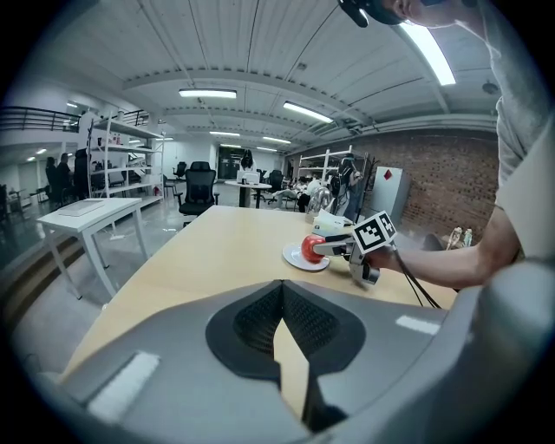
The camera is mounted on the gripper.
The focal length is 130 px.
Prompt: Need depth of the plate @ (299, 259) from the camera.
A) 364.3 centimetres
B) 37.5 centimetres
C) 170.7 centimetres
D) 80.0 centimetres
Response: B)

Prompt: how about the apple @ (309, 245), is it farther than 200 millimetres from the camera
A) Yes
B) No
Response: A)

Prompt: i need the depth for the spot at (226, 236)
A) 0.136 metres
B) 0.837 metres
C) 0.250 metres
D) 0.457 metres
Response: D)

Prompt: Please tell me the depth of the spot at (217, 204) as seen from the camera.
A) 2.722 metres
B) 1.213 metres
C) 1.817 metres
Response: C)

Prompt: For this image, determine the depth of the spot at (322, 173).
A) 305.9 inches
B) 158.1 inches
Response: B)

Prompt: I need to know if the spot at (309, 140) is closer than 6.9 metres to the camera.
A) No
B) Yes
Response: B)

